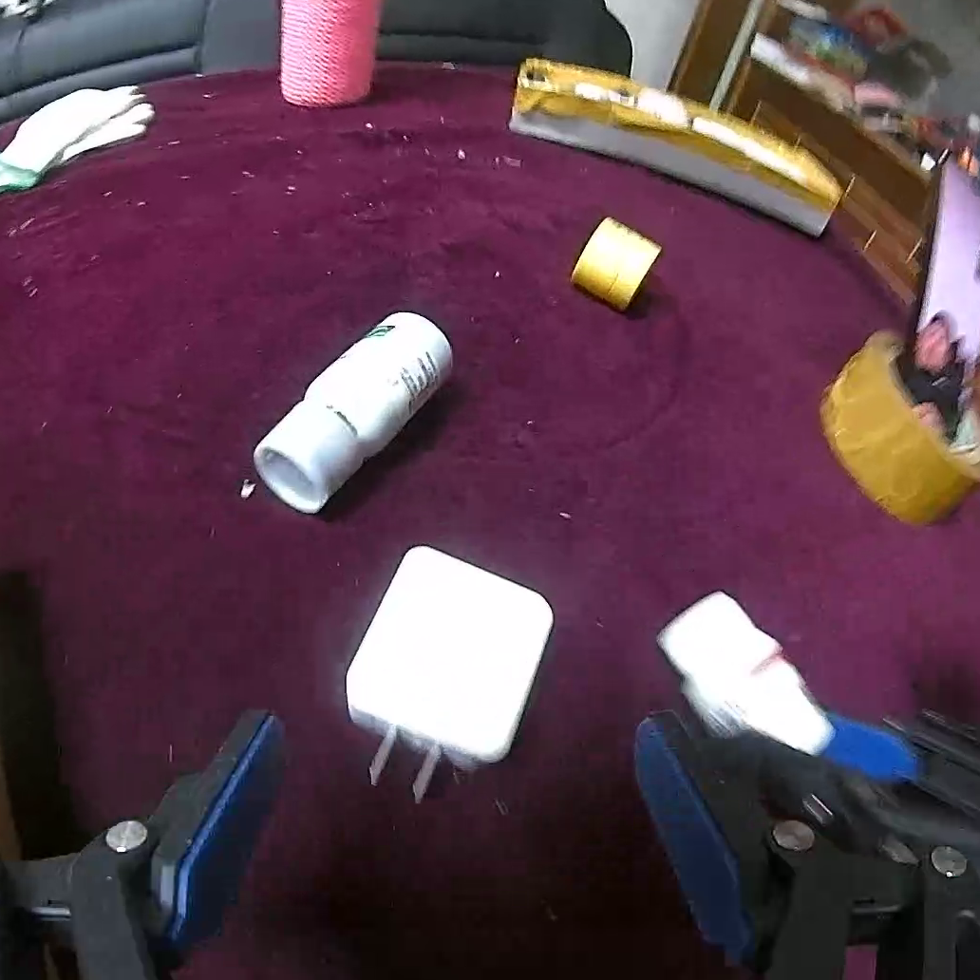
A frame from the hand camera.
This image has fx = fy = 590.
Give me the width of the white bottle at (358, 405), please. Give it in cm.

Around 3 cm.

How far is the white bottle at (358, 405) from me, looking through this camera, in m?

Around 0.18 m.

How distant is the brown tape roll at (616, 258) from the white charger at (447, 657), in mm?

Around 214 mm.

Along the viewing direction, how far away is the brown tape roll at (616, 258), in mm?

Around 251 mm.

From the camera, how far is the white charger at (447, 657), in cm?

Around 15 cm.

